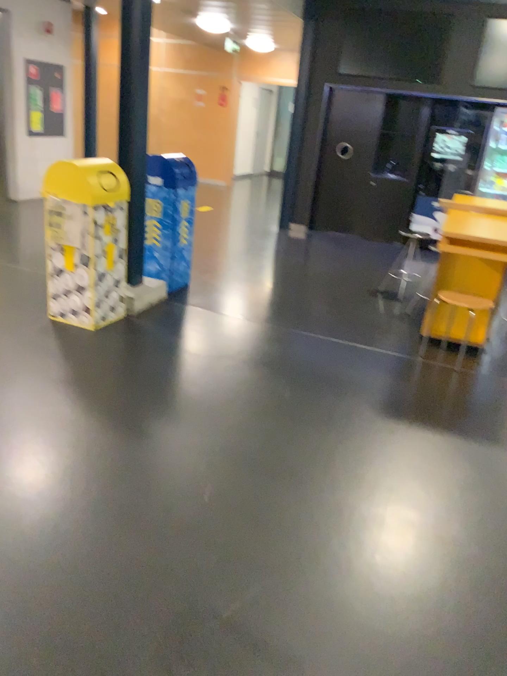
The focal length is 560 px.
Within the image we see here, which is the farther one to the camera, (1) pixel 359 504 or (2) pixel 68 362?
(2) pixel 68 362

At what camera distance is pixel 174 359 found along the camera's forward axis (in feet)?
11.3

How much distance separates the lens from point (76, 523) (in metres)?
2.04

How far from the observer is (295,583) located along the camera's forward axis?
189cm

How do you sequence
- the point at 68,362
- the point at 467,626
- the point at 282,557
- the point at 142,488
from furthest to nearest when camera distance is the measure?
the point at 68,362
the point at 142,488
the point at 282,557
the point at 467,626

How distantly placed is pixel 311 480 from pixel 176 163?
294 centimetres

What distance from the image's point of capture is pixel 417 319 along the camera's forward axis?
467 centimetres

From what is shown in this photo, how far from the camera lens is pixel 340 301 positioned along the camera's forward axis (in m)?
4.87

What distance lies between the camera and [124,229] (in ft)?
12.7

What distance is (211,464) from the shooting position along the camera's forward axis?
2.47 m

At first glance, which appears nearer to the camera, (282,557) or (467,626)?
(467,626)

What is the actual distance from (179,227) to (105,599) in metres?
3.27

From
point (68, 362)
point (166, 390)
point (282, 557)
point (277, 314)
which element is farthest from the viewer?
point (277, 314)

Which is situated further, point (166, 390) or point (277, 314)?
point (277, 314)

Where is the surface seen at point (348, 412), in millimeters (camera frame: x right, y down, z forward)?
(525, 445, 3068)

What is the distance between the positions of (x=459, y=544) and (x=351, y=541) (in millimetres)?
434

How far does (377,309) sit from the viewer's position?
4.79 metres

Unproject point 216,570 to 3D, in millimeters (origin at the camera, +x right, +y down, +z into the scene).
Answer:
(-122, 814, 1905)

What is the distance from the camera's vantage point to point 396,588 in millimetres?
1914

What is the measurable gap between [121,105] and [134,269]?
1.13 m

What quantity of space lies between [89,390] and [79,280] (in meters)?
0.99

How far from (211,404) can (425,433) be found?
1132 millimetres

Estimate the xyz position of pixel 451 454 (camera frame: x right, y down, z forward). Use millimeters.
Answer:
(981, 609, 2768)
